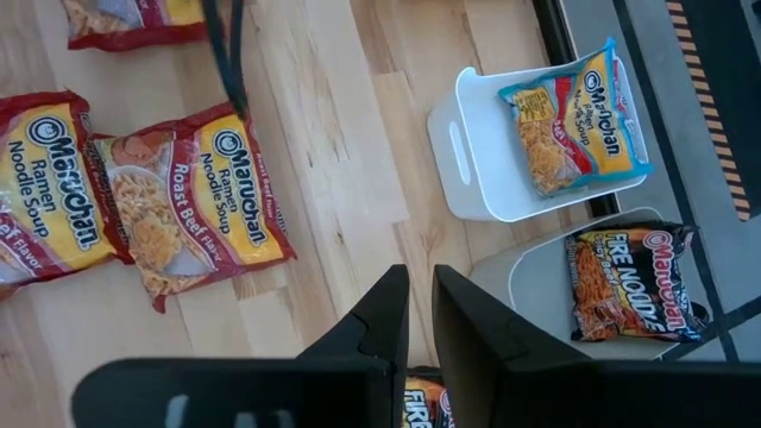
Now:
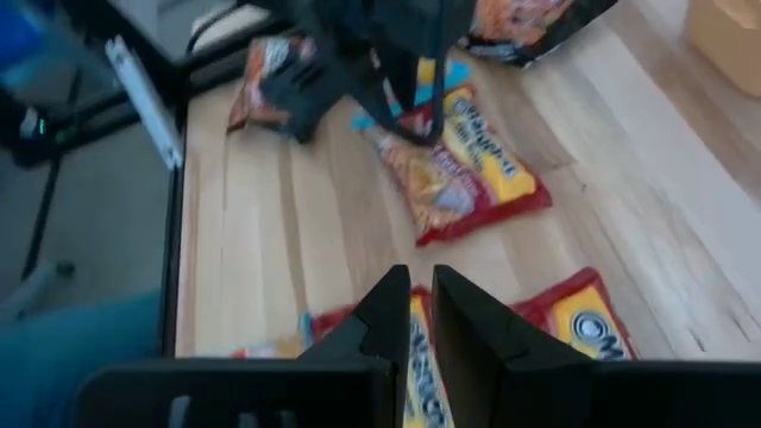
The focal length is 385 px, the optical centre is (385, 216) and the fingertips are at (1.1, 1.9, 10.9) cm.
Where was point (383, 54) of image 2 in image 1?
out of view
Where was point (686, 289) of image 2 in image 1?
[312, 125]
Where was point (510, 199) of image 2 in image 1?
[185, 23]
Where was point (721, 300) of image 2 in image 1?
[331, 135]
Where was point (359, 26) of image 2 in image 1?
out of view
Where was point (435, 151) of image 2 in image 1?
out of view
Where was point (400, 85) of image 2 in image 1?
out of view
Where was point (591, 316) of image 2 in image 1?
[231, 133]
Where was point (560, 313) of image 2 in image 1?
[208, 130]
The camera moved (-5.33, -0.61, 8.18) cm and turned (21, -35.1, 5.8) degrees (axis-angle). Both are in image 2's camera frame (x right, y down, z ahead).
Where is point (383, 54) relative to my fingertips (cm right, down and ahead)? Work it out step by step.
Same point in image 1: out of view, so can't triangulate
Depth by eye ≈ 30.9 cm
Right of the camera = (x − centre x) × depth / focal length = (383 − 385) × 30.9 / 385 = -0.2 cm
Down from the camera = (y − centre y) × depth / focal length = (54 − 216) × 30.9 / 385 = -13.0 cm
Offset = (right, down, depth) − fingertips = (-0.2, -13.0, 30.9) − (1.1, 1.9, 10.9) = (-1.3, -14.9, 20.0) cm
Would closing now pinch that exact spot? no
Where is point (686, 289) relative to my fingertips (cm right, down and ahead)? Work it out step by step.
Same point in image 1: (312, 125)
Lens distortion: small
Corrected for the turn = (312, 125) rotated by (-21, 35.1, -5.8) degrees = (559, 266)
Parallax in x = 559 − 686 = -127 px
Pixels from centre = 559 − 385 = 174 px
Depth = (focal length × move right − pixels from centre × move ahead) / parallax = (385 × (-5.33) − 174 × 8.18) / (-127) = (-2052.05 − 1423.32) / (-127) = -3475.37 / (-127) = 27.4 cm
Right of the camera ≈ 21.8 cm
Down from the camera ≈ 5.3 cm
Offset = (right, down, depth) − fingertips = (21.8, 5.3, 27.4) − (1.1, 1.9, 10.9) = (20.7, 3.4, 16.5) cm
Would closing now pinch that exact spot? no
